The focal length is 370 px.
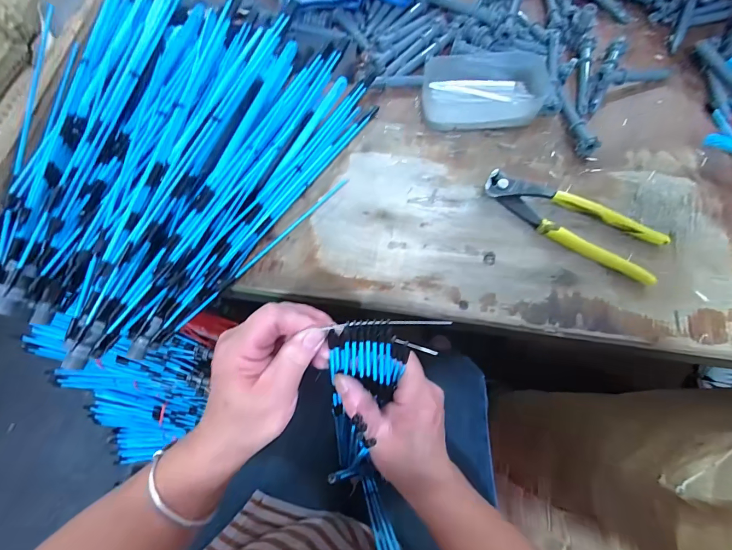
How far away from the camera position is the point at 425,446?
25.6 centimetres

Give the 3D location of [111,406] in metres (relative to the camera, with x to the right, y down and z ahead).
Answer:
(-0.610, 0.315, 0.880)

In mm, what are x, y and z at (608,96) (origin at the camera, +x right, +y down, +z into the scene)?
(267, -197, 404)

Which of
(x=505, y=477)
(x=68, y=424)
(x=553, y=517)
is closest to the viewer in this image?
(x=553, y=517)

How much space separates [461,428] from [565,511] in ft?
0.872

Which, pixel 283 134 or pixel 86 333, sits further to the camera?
pixel 283 134

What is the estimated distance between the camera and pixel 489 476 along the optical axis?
1.352ft

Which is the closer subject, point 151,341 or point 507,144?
point 151,341

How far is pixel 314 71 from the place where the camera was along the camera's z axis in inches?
12.60

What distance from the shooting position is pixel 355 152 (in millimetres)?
375

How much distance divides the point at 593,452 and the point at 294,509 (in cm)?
36.5

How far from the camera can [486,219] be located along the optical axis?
0.348m

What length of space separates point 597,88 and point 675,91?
0.313 ft

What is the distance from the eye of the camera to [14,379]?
3.910 ft

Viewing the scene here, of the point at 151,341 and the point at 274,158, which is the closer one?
the point at 151,341

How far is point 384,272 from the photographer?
0.330m

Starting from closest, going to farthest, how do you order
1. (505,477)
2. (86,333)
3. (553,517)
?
1. (86,333)
2. (553,517)
3. (505,477)

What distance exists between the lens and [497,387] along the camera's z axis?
30.79 inches

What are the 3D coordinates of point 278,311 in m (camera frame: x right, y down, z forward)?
(-0.057, 0.024, 0.236)

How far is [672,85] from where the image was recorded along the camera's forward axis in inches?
15.95

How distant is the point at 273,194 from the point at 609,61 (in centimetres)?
39.2

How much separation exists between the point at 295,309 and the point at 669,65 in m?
0.505

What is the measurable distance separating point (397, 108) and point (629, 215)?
253mm
